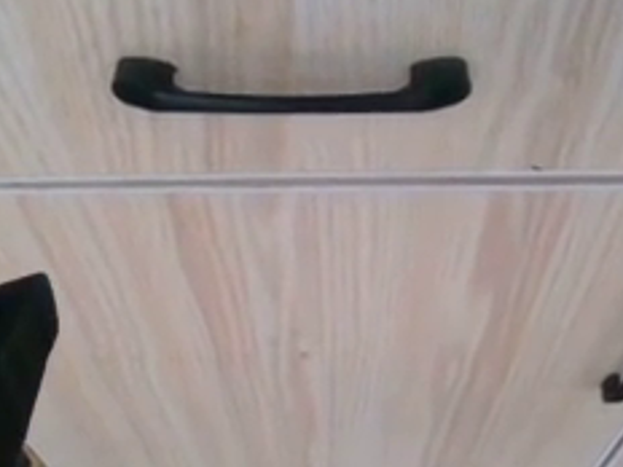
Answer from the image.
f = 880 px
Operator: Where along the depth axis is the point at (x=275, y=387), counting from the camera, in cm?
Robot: Approx. 56 centimeters.
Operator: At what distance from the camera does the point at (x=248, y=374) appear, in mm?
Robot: Approx. 543 millimeters.
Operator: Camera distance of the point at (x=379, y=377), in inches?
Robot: Approx. 21 inches.
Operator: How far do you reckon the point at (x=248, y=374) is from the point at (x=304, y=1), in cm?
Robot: Approx. 29 centimeters.
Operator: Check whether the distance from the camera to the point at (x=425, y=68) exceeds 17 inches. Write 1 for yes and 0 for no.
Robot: 0
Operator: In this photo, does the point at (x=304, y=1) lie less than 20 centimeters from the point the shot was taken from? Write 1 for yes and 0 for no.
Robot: 0
